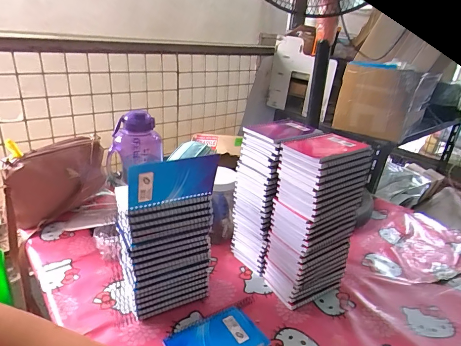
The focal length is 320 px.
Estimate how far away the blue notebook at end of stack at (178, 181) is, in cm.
45.3
